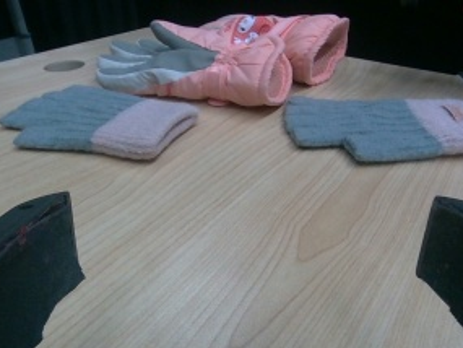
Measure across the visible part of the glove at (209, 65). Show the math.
Actual span ≈ 19.2 cm
Edge pixels: (111, 55), (289, 73)
Span in the image = √((289 − 111)² + (73 − 55)²) = 179 px
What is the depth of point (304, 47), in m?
0.337
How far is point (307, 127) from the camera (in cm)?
27.6
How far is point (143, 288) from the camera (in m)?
0.160
